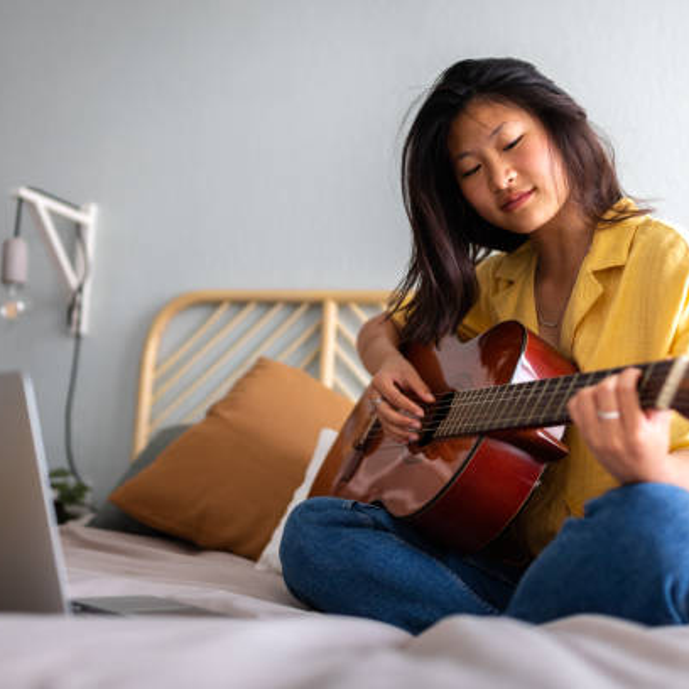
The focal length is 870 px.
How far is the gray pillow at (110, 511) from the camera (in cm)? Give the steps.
Edge pixels: (174, 425), (174, 542)
Physical span ≈ 24.9 cm
Span in pixels = 542 - 425 = 117 px
Depth = focal length × physical span / span in pixels = 870 × 24.9 / 117 = 185.2 cm
